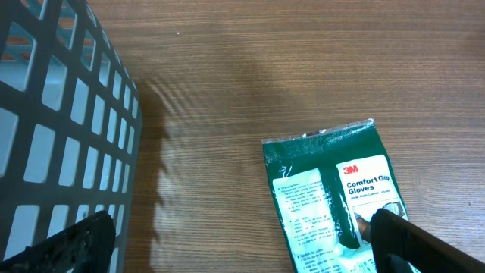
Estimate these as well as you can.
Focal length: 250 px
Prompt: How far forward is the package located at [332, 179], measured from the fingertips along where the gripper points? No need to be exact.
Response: About 6 inches, forward only.

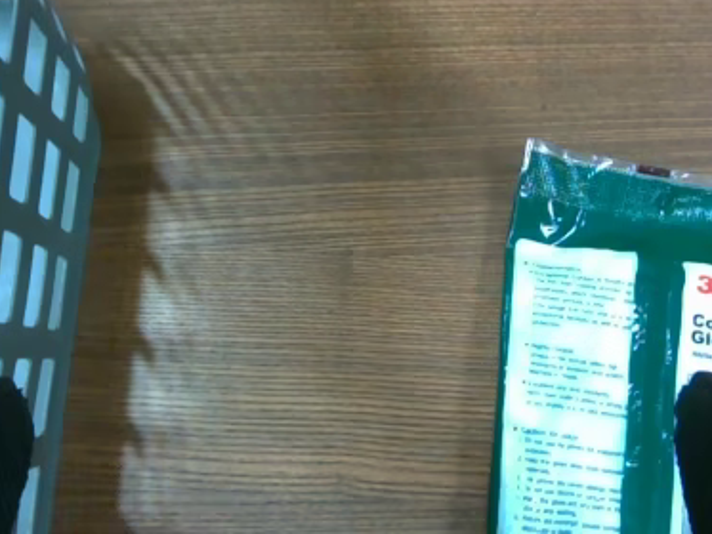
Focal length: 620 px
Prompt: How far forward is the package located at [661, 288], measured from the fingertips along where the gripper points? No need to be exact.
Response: About 6 inches, forward only.

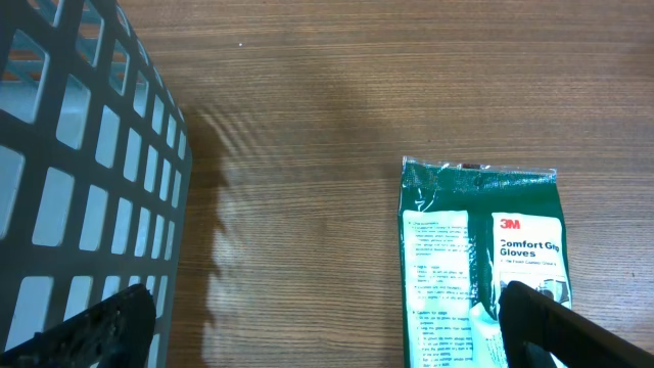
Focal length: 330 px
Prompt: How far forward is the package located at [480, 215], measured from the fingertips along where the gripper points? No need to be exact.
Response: About 6 inches, forward only.

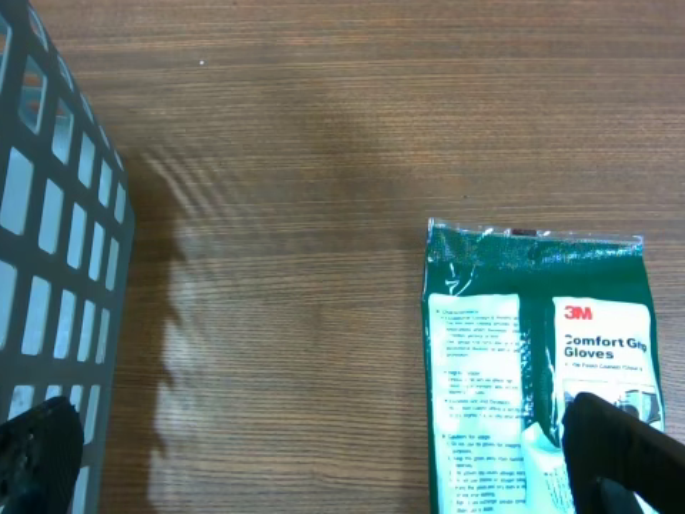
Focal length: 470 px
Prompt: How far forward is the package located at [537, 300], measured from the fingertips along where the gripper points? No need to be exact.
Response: About 6 inches, forward only.

